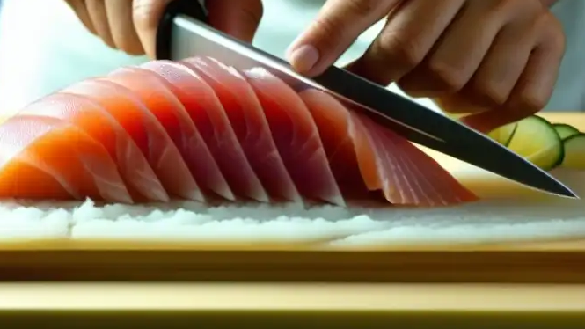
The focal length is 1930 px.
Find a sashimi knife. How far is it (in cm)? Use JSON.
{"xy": [351, 91], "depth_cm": 93.9}
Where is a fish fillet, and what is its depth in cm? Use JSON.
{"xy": [201, 145], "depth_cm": 93.1}
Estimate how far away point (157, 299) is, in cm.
85.4
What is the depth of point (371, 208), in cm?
93.1
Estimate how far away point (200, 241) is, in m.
0.883
